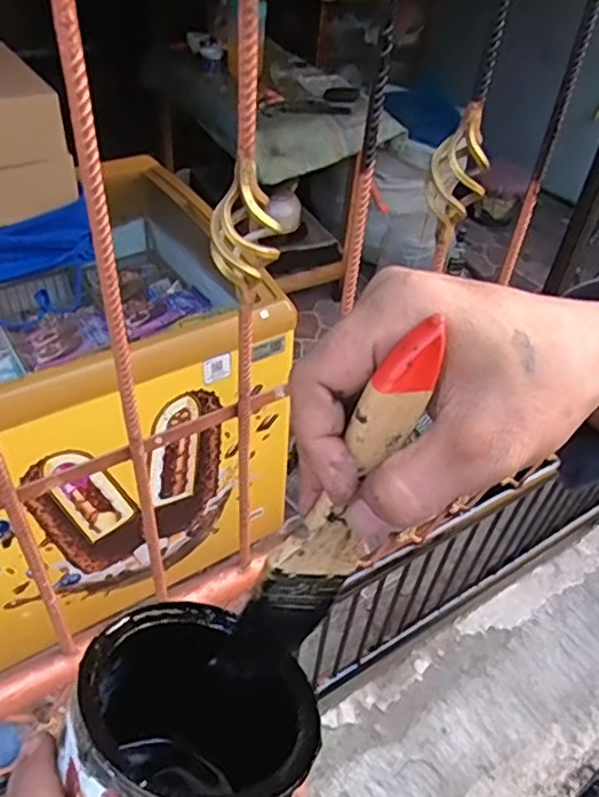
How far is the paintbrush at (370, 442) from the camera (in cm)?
22.6
